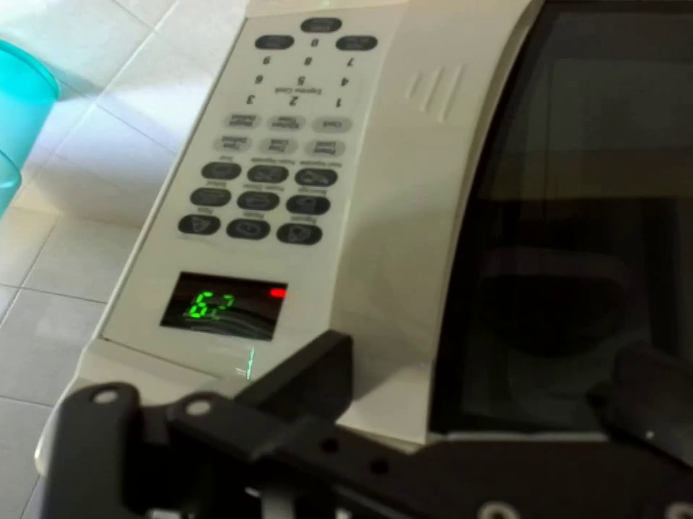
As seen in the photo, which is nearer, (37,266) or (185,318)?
(185,318)

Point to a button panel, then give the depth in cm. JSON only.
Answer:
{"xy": [271, 172], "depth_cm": 19.3}

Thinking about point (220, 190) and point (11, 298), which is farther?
point (11, 298)

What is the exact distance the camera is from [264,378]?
4.55 inches

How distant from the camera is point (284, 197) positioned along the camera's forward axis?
18.6 cm

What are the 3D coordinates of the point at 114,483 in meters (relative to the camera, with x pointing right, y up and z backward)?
(-0.036, -0.035, -0.083)

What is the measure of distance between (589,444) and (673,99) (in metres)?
0.16

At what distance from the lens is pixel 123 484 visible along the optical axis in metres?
0.08

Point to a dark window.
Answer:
[547, 180]

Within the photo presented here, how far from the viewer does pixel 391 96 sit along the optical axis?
16.8cm

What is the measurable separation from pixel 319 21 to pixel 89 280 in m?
0.44

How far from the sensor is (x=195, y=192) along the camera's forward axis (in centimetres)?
19.4

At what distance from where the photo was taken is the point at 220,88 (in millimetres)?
221

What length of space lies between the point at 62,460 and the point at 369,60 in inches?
7.06

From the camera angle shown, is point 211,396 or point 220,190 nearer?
point 211,396

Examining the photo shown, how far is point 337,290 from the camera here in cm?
15.1

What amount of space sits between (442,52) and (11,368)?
20.58 inches

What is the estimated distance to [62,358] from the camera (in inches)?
20.55

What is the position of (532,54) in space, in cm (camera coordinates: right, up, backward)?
(7.3, 8.0, -20.5)
